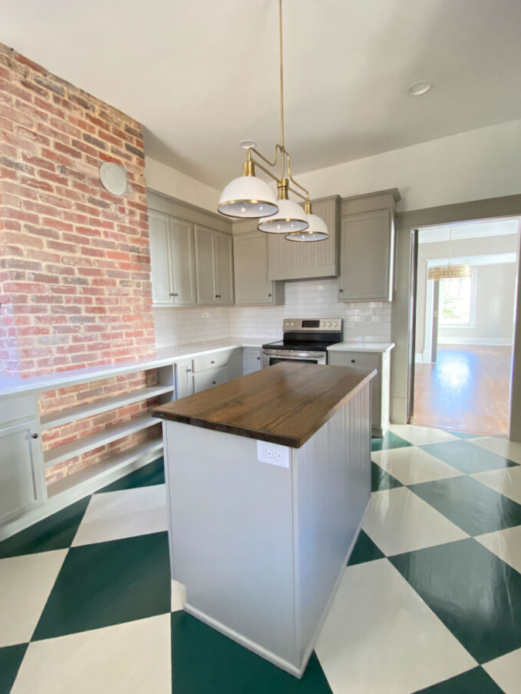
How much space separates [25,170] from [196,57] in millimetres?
1319

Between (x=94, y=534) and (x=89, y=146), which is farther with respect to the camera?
(x=89, y=146)

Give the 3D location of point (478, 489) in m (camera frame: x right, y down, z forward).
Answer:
(1.55, 1.02, 2.38)

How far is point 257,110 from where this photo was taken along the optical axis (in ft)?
8.64

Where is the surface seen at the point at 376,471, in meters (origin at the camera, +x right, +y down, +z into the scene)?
(0.92, 1.00, 2.65)

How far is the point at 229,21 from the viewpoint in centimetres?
180

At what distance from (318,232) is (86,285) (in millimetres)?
1749

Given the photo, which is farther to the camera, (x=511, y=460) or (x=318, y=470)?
(x=511, y=460)

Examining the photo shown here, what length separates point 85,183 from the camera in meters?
2.38

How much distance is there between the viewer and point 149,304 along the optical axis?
2.95m

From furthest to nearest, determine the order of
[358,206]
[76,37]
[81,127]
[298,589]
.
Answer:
[358,206]
[81,127]
[76,37]
[298,589]

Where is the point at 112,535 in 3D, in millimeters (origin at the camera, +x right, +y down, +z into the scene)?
(-897, 1140, 1944)

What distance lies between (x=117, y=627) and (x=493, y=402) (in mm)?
4698

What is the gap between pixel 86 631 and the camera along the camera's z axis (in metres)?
1.36

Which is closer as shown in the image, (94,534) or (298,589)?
(298,589)

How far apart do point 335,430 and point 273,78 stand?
240 cm

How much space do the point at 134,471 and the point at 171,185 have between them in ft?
9.84

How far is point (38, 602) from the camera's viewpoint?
4.92 ft

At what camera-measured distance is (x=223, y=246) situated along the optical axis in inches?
160

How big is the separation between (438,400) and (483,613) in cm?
333

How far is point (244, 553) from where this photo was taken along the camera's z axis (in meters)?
1.25

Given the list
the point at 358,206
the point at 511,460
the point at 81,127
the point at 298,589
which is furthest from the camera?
the point at 358,206

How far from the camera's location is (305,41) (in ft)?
6.40
